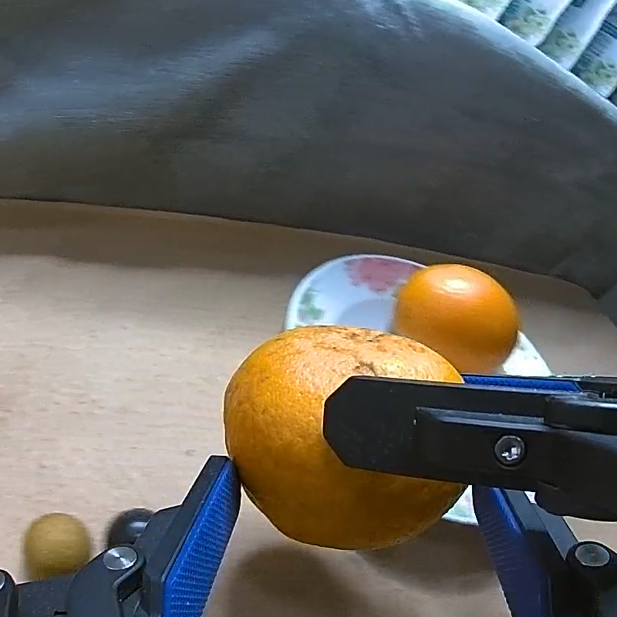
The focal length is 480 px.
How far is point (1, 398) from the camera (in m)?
0.16
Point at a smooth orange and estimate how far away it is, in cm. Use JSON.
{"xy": [451, 306], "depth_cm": 25.0}
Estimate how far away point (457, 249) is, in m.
0.37
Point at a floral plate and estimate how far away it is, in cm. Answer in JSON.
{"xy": [348, 289], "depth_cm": 27.6}
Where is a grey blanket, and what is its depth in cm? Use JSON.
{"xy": [203, 55], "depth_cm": 18.9}
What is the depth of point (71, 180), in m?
0.21
